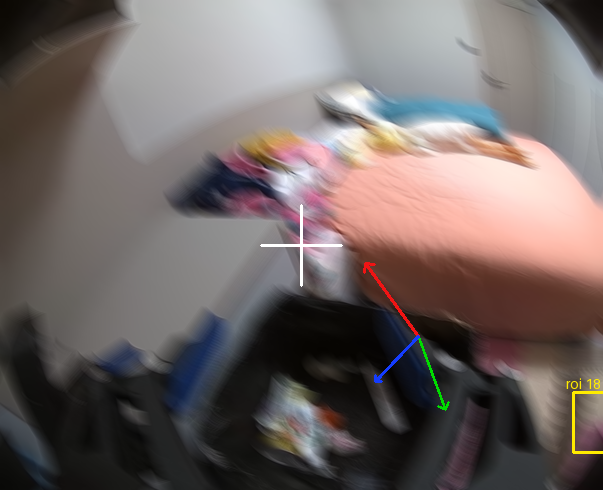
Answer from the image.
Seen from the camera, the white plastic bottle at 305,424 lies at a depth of 371 millimeters.
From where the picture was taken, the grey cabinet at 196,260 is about 431 millimeters away.
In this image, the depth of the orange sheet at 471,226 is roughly 665 millimeters.
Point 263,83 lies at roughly 953 millimeters from the camera.
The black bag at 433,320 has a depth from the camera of 306 millimeters.
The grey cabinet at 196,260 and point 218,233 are 81 millimeters apart.
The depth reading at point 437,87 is 1745 millimeters.
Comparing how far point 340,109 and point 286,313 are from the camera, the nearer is point 286,313.
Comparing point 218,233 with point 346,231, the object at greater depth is point 346,231.
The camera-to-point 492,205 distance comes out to 690 millimeters.
